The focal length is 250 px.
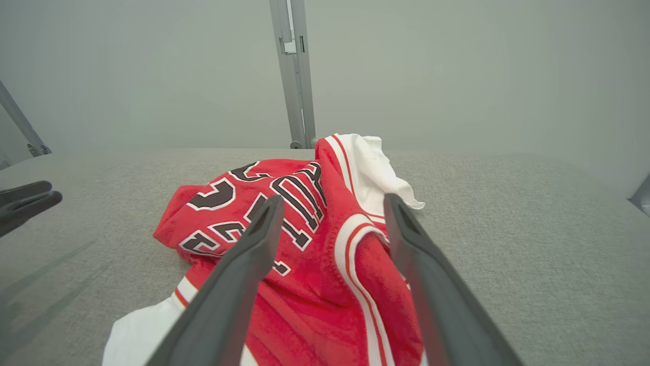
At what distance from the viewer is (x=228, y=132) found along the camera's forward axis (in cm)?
71.0

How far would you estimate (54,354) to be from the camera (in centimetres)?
16.4

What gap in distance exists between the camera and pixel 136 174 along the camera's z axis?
355 millimetres

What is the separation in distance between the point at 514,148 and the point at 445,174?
41.8 cm

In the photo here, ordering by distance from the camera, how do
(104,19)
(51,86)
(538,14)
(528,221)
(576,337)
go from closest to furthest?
1. (576,337)
2. (528,221)
3. (538,14)
4. (104,19)
5. (51,86)

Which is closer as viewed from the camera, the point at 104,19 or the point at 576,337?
the point at 576,337

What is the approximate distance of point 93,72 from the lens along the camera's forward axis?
0.652 m

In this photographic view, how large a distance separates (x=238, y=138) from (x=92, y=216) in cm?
46.5

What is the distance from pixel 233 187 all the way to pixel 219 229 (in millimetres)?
45

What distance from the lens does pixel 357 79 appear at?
0.581 m

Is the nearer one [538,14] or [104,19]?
[538,14]

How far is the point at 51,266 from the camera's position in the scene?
0.741ft

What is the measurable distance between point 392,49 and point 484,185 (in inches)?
14.67

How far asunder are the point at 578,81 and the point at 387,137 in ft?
1.329

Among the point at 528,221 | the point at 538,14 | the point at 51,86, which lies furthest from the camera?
the point at 51,86

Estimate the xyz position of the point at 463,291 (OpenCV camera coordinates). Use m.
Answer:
(0.037, 0.029, 0.065)

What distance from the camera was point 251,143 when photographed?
2.390 ft

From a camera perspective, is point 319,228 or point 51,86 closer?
point 319,228

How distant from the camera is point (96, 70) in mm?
649

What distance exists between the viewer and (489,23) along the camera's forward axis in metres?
0.465

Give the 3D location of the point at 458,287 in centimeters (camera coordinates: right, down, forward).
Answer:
(3.6, 2.8, 6.6)

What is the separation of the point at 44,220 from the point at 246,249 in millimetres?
370

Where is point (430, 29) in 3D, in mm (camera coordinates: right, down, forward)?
(213, -305, 493)
